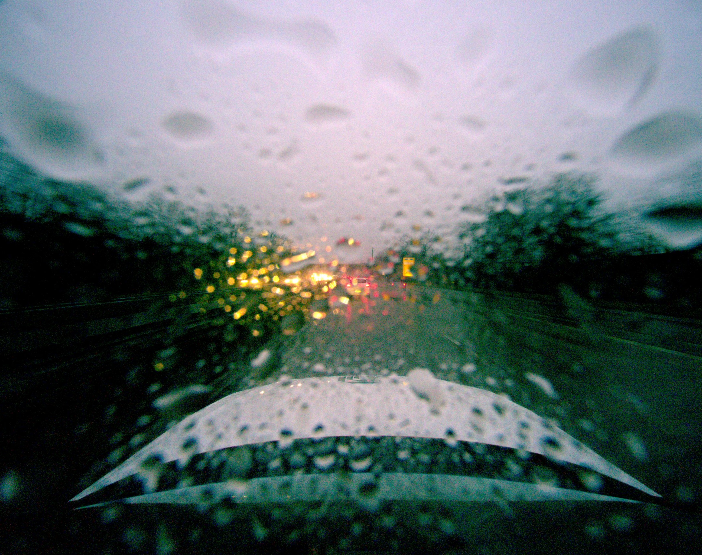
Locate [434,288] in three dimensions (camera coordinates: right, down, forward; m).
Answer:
(17.68, 2.69, 59.01)

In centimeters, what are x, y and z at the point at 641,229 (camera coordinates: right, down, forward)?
(1882, -299, 1731)

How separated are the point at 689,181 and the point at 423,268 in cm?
4472

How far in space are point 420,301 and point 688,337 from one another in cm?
5365

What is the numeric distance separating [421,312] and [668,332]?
53.1m

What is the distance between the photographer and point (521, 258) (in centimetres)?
2820

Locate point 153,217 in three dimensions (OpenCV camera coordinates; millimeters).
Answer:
(-21890, -6221, 28454)

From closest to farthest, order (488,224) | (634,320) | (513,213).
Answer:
(634,320) → (513,213) → (488,224)

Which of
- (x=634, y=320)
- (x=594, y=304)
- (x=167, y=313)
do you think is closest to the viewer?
(x=167, y=313)

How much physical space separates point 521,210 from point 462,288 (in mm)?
9963

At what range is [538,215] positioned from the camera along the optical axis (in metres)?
25.1

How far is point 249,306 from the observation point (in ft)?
25.6

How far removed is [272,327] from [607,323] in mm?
10409

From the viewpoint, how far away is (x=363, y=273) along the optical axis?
58.9 ft

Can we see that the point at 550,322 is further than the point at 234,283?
No

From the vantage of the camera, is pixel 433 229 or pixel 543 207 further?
pixel 433 229

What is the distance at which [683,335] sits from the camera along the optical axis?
21.7ft

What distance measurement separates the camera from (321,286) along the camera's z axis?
23.0 meters

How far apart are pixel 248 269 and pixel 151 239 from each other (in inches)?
919

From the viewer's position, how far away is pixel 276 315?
9.66 metres

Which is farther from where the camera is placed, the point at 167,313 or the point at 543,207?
the point at 543,207

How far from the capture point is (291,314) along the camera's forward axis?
1020cm

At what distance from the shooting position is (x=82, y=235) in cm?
2322
